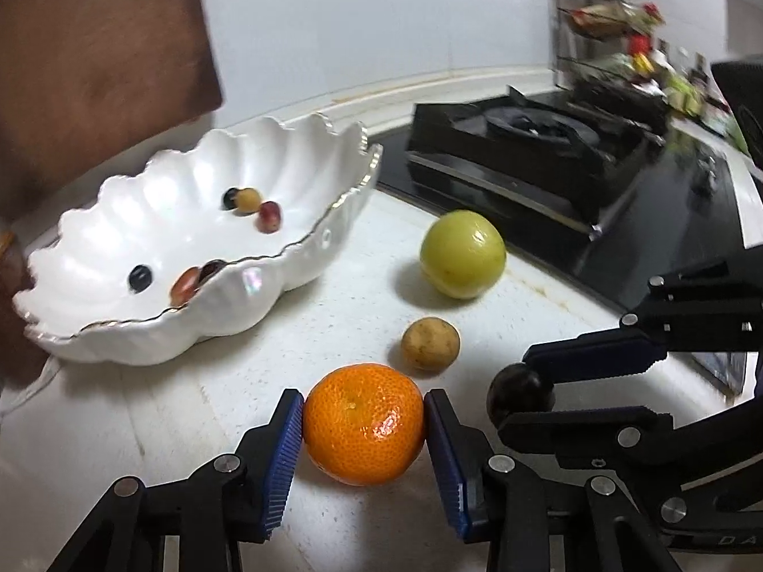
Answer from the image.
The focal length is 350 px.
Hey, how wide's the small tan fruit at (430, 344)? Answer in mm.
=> About 27mm.
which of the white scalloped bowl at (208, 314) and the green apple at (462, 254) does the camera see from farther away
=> The green apple.
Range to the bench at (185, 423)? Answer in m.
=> About 0.162m.
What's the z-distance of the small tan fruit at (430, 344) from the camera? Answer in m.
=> About 0.156m.
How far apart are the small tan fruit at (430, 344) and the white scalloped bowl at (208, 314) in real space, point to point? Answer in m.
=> About 0.099m.
